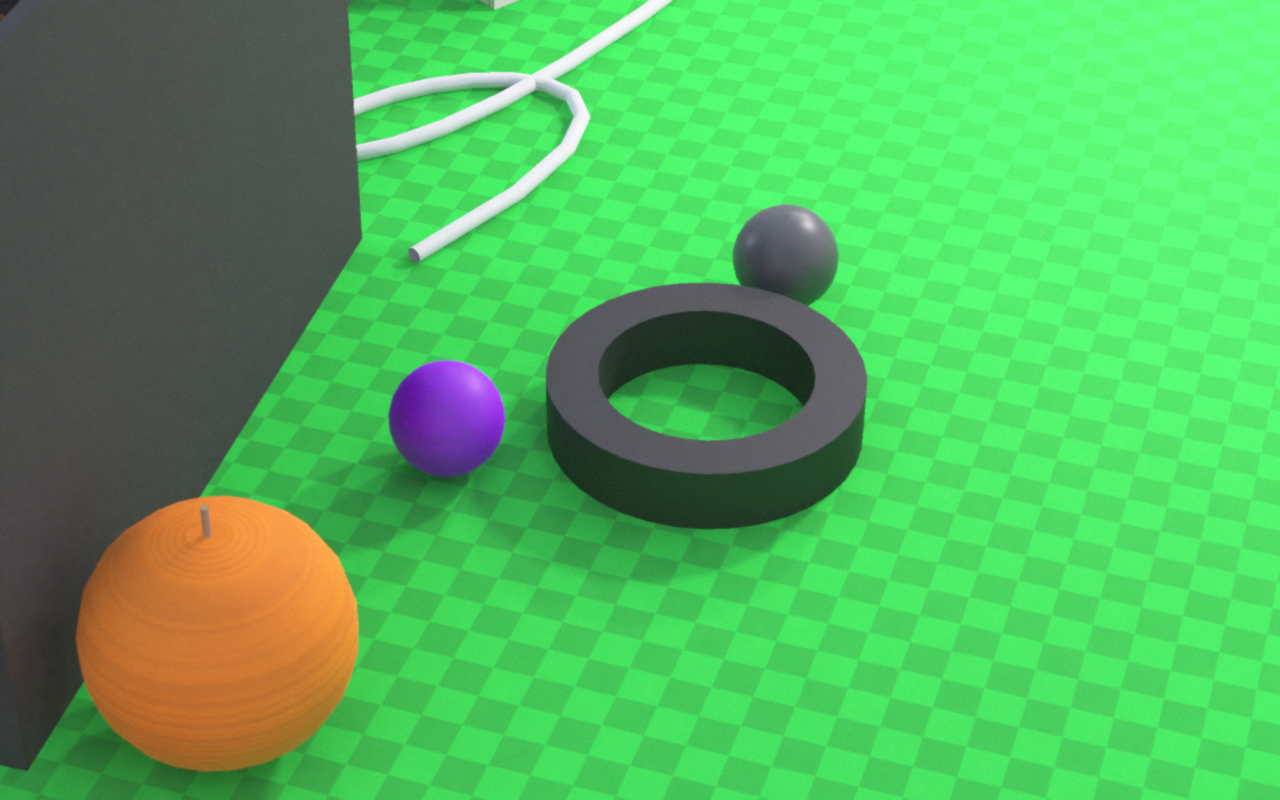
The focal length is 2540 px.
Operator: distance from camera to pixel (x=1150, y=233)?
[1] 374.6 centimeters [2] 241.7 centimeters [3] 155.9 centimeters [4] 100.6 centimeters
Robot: [4] 100.6 centimeters
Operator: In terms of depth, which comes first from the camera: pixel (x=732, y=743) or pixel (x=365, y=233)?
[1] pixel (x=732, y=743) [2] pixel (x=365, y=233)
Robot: [1] pixel (x=732, y=743)
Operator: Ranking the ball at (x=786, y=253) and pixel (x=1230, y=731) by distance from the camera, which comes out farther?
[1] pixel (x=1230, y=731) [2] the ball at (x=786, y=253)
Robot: [2] the ball at (x=786, y=253)
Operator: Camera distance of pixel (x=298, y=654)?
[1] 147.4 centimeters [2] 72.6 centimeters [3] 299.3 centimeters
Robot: [2] 72.6 centimeters
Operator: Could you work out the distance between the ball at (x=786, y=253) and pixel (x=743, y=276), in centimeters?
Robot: 2.0 centimeters
